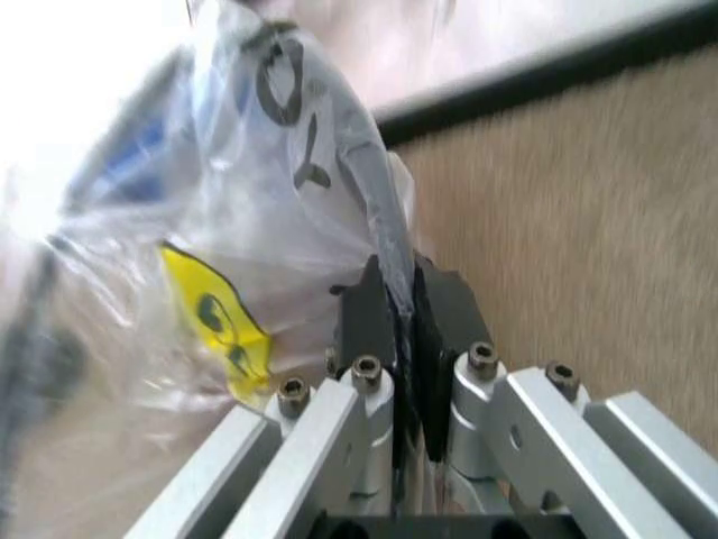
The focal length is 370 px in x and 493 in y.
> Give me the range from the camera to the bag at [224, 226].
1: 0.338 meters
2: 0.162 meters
2
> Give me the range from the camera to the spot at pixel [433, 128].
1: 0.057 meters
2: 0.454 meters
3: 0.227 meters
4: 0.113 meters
2
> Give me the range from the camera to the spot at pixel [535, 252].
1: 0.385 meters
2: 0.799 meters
1
